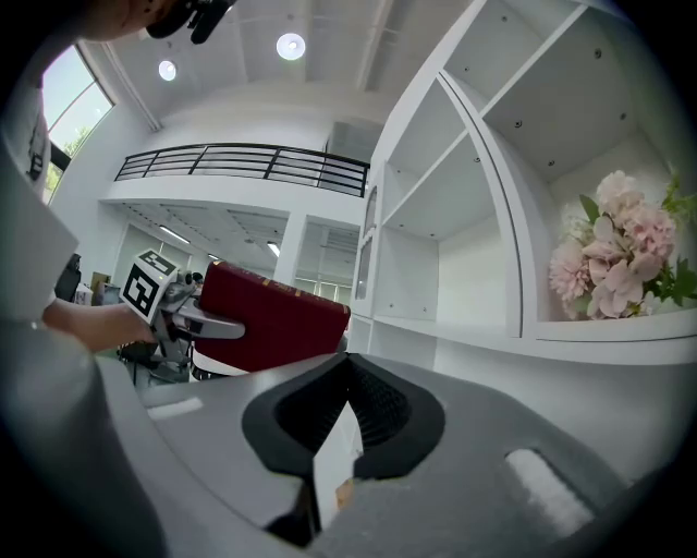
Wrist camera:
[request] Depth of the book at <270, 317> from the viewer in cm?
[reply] ~22.1 cm.
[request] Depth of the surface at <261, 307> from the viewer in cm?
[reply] ~21.7 cm.
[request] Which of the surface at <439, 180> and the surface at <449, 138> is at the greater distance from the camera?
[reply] The surface at <449, 138>.
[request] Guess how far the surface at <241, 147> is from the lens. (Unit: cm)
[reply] ~209.3 cm.
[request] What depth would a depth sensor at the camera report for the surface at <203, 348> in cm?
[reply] ~19.7 cm.
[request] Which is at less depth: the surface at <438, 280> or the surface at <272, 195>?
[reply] The surface at <438, 280>.
